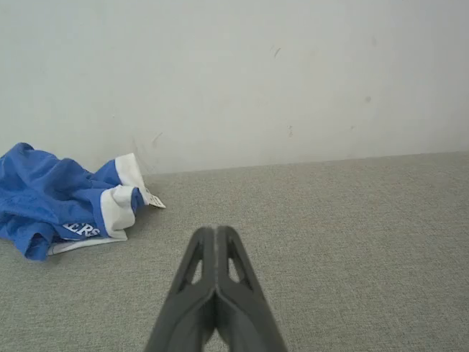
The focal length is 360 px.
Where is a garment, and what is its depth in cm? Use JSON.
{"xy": [54, 200], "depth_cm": 31.1}
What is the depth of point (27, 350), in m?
0.252
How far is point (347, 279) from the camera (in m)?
0.282
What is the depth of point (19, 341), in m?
0.259
